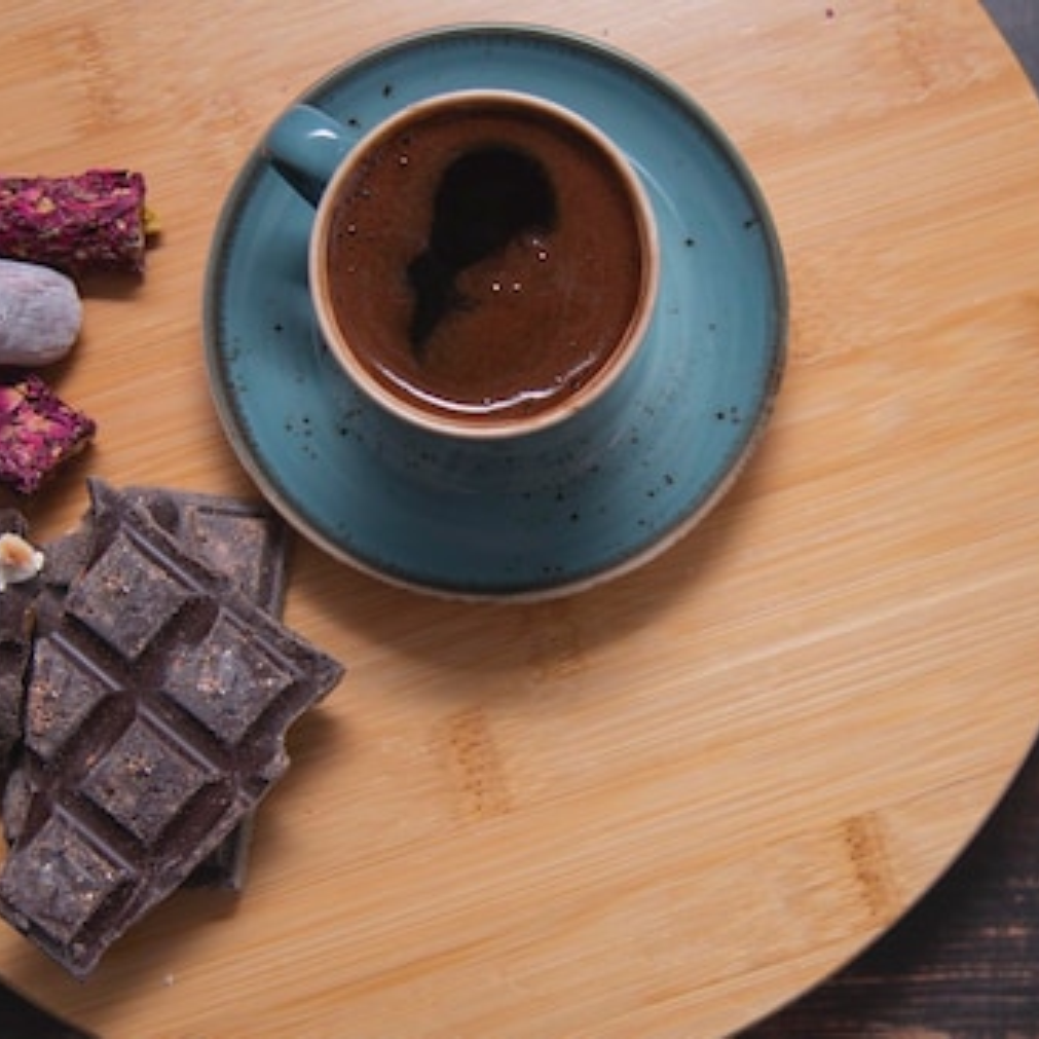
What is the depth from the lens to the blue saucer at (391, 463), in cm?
52.9
